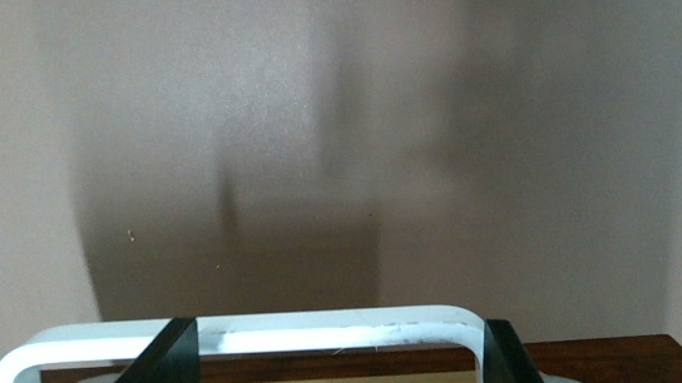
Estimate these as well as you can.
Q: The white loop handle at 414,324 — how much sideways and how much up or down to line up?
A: Move 2.4 centimetres to the right and 0.6 centimetres up.
